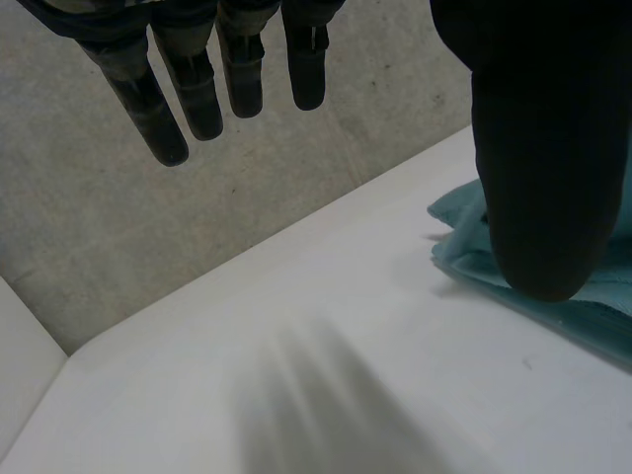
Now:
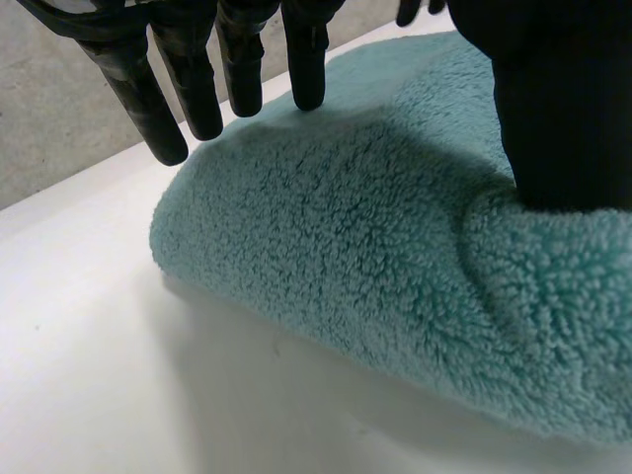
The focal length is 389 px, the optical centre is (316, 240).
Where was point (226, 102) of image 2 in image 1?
[395, 168]
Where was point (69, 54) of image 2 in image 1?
[281, 142]
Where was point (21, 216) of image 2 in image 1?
[245, 265]
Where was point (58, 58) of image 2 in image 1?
[274, 146]
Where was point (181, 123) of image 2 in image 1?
[357, 189]
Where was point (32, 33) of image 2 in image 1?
[259, 130]
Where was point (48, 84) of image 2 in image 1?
[266, 165]
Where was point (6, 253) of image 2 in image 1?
[244, 293]
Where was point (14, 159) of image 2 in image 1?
[239, 222]
